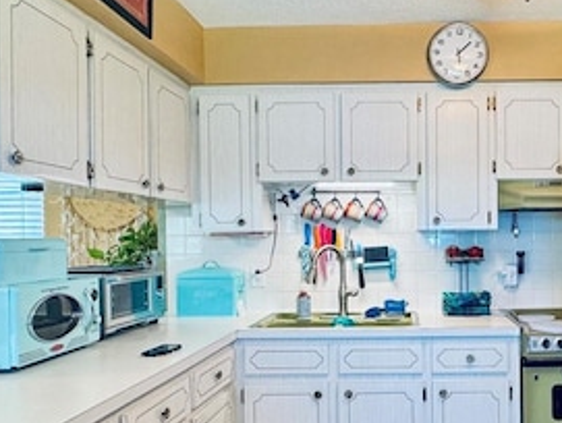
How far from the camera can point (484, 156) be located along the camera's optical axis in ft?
9.81

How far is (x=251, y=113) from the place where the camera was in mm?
3293

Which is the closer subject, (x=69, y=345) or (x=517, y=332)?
(x=69, y=345)

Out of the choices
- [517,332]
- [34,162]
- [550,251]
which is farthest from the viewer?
[550,251]

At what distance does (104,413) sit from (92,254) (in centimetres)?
144

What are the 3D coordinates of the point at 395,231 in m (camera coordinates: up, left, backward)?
(-0.11, -0.65, -3.32)

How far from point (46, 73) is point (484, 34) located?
6.62 feet

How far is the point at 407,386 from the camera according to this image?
270 centimetres

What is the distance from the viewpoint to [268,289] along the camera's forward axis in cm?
346

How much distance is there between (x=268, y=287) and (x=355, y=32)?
1444mm

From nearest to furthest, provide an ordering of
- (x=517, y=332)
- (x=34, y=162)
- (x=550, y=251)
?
(x=34, y=162) → (x=517, y=332) → (x=550, y=251)

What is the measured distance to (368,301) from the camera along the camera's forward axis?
3.32m

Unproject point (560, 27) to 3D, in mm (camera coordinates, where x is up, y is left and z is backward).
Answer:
(933, -1426, -2960)

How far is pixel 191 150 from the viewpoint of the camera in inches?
131

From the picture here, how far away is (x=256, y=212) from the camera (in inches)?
129

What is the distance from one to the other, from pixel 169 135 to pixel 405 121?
3.78ft

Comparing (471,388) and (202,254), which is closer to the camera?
(471,388)

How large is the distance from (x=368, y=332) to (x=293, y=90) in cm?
132

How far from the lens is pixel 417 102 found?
309 cm

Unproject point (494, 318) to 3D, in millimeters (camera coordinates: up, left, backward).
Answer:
(-547, -1094, -2913)

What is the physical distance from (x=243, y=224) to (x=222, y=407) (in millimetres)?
1017

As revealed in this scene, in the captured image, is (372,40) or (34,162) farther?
(372,40)

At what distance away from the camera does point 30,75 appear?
2080 mm
